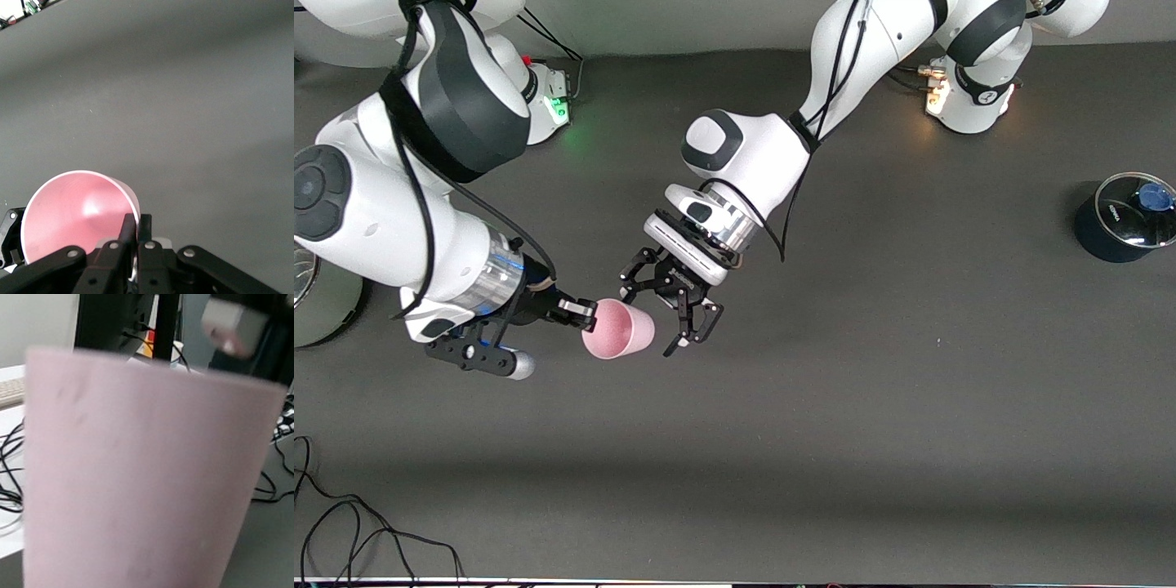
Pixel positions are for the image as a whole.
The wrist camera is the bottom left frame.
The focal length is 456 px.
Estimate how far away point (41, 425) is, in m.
0.106
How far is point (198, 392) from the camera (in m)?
0.094
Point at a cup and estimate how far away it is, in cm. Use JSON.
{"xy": [141, 513], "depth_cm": 10.5}
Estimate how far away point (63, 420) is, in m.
0.102
